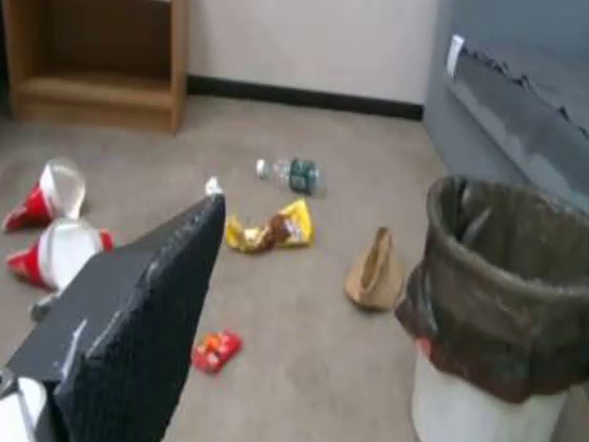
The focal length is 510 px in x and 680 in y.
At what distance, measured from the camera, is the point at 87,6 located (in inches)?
60.67

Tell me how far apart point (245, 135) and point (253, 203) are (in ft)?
1.103

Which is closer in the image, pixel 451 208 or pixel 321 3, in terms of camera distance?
pixel 451 208

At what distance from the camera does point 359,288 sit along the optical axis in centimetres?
95.6

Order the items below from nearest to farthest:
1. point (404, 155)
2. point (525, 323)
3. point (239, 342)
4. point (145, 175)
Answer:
point (525, 323) < point (239, 342) < point (145, 175) < point (404, 155)

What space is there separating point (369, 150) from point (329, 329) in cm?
74.5

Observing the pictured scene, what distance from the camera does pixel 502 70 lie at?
3.698 feet

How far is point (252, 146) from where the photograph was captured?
1.453m

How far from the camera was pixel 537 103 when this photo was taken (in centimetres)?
96.8

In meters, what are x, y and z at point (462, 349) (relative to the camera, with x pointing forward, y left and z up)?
(0.583, -0.198, -0.113)

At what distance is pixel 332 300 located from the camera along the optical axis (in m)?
0.950

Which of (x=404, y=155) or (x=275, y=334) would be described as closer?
(x=275, y=334)

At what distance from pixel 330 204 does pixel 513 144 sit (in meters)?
0.440

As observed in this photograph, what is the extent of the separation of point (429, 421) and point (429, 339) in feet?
0.334

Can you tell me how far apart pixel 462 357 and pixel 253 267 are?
0.500 meters

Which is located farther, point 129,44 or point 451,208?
point 129,44

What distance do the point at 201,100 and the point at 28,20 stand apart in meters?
0.477

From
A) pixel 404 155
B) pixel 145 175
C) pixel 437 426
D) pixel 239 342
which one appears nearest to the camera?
pixel 437 426

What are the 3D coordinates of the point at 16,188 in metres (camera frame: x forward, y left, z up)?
(1.130, 0.551, 0.050)

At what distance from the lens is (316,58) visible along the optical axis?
172.4 cm

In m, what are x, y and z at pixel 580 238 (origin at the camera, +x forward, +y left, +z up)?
(0.655, -0.393, -0.019)

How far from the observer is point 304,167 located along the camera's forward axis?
1244 millimetres

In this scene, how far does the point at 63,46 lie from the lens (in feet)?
5.139
